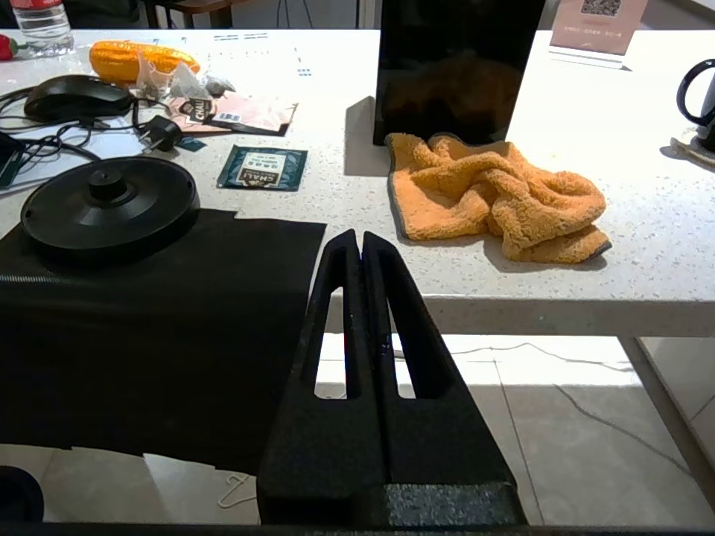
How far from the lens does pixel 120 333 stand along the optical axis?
0.948 feet

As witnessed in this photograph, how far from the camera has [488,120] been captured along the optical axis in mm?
459

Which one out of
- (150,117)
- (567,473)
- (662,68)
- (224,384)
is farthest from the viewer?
(567,473)

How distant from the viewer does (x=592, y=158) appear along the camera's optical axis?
0.473 m

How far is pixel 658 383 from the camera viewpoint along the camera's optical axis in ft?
4.066

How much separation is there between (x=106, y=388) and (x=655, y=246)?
0.399m

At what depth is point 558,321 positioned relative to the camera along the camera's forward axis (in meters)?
0.329

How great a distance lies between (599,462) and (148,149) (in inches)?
45.14

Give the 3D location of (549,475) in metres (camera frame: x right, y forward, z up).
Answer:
(0.422, 1.098, -0.460)

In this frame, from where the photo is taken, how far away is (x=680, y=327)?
0.338 metres

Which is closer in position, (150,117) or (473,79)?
(473,79)

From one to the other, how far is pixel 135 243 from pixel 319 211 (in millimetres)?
144

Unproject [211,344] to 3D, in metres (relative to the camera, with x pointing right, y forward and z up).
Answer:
(-0.091, 0.296, -0.048)

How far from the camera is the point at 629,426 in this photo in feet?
3.886

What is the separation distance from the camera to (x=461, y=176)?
38.3 centimetres

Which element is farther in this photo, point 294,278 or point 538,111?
point 538,111

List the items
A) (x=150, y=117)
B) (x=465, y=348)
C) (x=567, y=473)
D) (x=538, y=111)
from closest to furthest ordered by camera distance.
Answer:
(x=150, y=117), (x=538, y=111), (x=567, y=473), (x=465, y=348)

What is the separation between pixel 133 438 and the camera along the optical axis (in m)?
0.326

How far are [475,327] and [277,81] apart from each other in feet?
1.404

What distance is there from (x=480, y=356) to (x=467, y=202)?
3.297 ft

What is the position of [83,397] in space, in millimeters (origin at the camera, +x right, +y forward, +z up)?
(-184, 309, -87)

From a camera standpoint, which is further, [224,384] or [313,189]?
[313,189]

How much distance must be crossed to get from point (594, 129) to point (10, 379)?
22.16 inches
